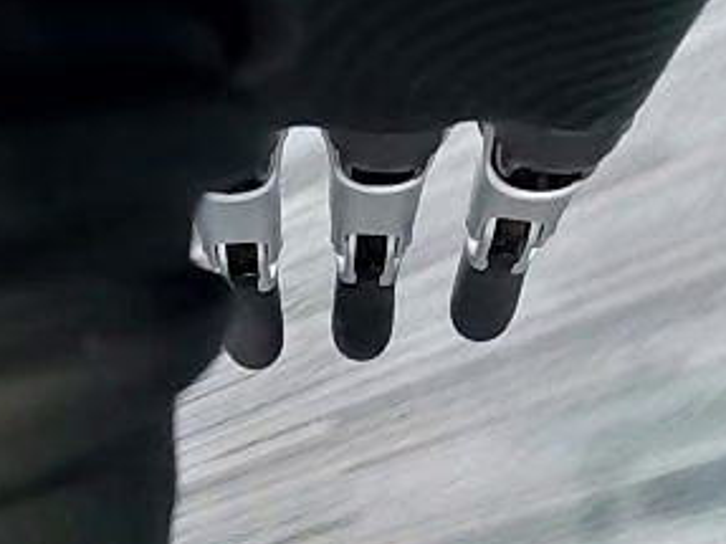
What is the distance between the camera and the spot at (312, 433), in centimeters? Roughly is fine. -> ~64 centimeters
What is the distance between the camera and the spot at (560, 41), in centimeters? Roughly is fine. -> ~7 centimeters
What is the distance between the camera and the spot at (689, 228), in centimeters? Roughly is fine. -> ~57 centimeters
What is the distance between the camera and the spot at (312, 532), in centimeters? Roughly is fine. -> ~62 centimeters
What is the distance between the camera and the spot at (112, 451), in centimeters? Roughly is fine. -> ~5 centimeters
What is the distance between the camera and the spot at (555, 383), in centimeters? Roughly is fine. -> ~58 centimeters
